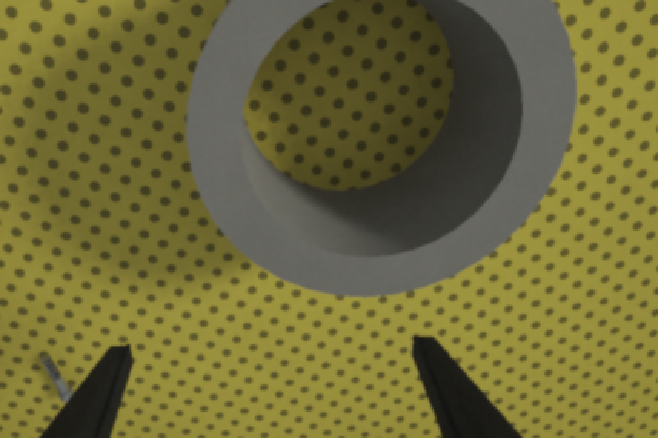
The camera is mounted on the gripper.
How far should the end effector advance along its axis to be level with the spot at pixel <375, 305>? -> 3.2 inches
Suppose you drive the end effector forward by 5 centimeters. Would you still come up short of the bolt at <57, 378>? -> Yep
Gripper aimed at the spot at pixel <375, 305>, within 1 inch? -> Nope
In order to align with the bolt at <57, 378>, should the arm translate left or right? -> Left
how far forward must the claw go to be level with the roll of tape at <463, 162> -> 2.3 inches
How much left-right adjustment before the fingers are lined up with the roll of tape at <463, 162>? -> Right 2.5 inches
